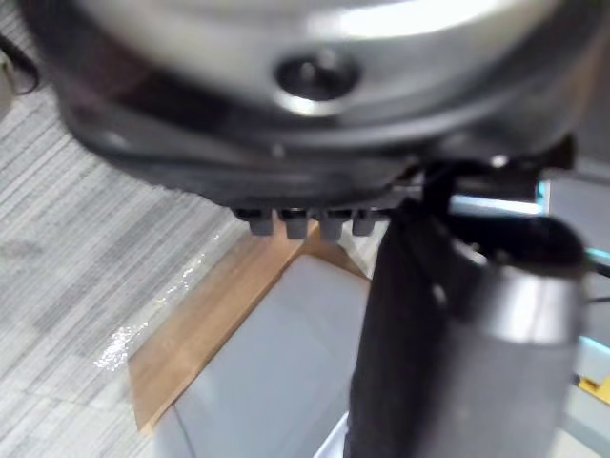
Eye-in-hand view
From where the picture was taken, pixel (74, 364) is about 69.3 centimeters away.
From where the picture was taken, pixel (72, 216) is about 56.6 centimeters away.
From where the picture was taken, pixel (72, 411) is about 74.6 centimeters away.
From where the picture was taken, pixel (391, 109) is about 4.0 centimeters away.
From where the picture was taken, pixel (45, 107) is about 48.3 centimeters away.
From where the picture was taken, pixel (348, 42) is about 3.6 centimeters away.
